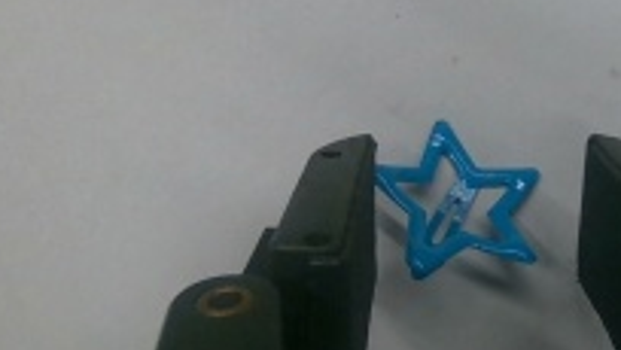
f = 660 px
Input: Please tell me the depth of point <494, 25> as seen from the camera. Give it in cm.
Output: 12.2
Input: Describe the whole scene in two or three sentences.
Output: A bright blue, star-shaped hair clip with an open middle is seen against a plain pale grey surface. Dark gripper jaws are on either side of it, with the left one showing more fully and the right one cut off by the edge of the photo.
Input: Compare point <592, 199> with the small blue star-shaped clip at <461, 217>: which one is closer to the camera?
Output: point <592, 199>
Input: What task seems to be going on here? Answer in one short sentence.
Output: The gripper seems to be picking up or releasing a small item.
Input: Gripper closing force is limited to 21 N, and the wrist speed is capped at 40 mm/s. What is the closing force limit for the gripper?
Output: 21 N
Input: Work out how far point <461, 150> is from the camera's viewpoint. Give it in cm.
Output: 11.6
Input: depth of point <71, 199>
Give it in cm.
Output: 12.6
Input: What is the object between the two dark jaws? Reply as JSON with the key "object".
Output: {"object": "star-shaped hair clip"}
